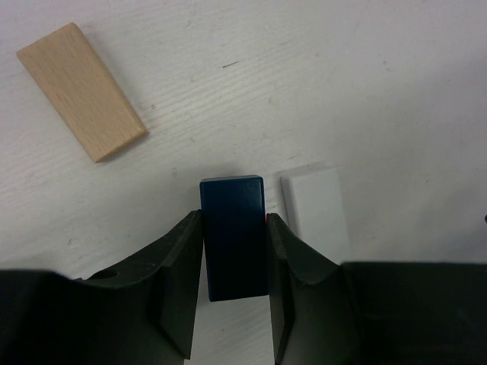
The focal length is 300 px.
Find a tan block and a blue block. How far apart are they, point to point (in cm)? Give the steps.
Tan block: pixel (81, 91), depth ≈ 13.8 cm
Blue block: pixel (233, 199), depth ≈ 14.0 cm
Difference in the image plane ≈ 8.8 cm
Depth difference = 14.0 - 13.8 = 0.2 cm
Distance = √(difference in the image plane² + depth difference²) = √(8.8² + 0.2²) = 8.8 cm
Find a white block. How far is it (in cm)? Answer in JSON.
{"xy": [316, 213], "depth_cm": 18.1}
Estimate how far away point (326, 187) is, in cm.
18.2
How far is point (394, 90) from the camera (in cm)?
18.6
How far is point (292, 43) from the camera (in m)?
0.174
